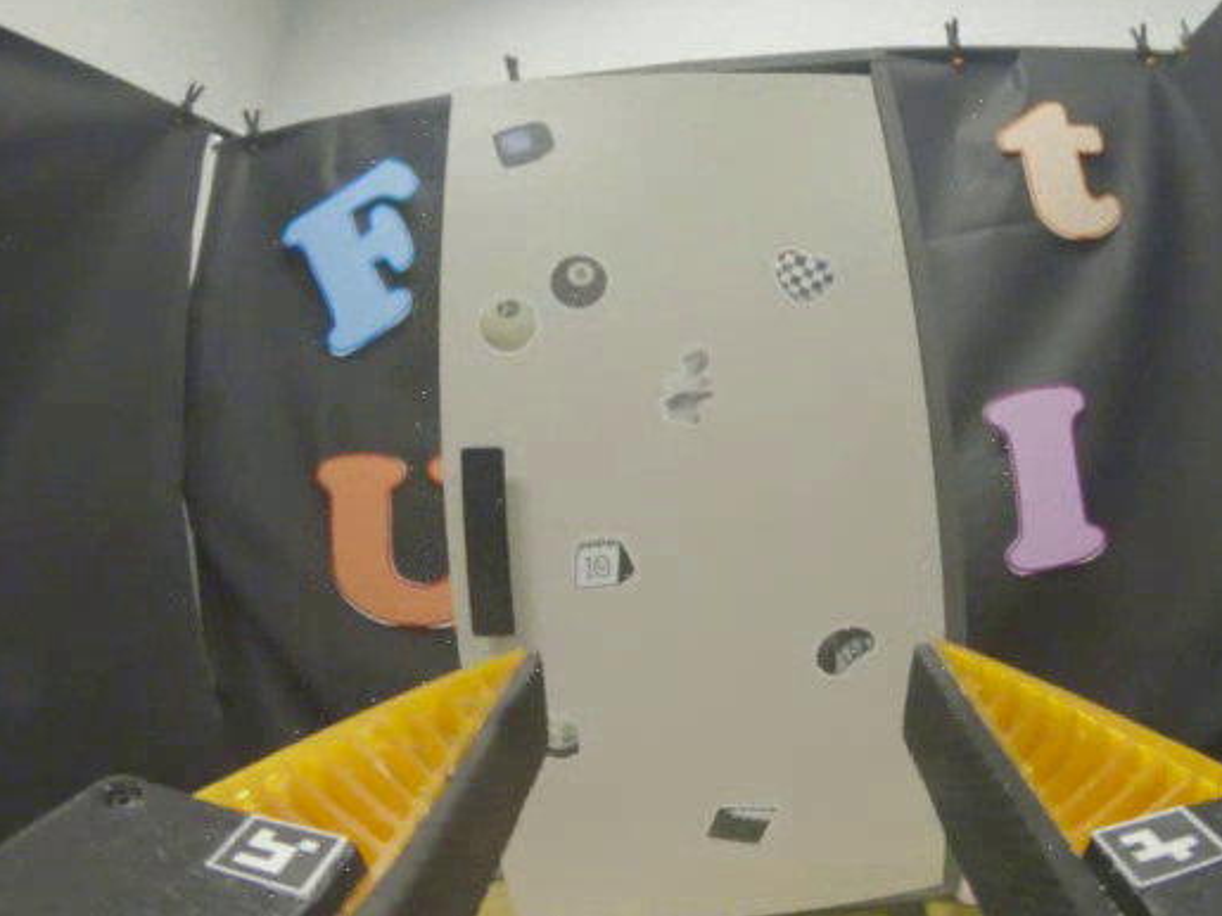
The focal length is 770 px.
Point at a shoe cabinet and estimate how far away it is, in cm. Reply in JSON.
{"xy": [705, 492], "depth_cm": 56.4}
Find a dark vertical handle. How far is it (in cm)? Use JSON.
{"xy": [485, 539], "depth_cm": 54.8}
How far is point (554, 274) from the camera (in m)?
0.622
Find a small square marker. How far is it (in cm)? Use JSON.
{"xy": [278, 857], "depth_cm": 6.0}
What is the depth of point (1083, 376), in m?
1.026
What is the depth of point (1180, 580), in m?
0.923
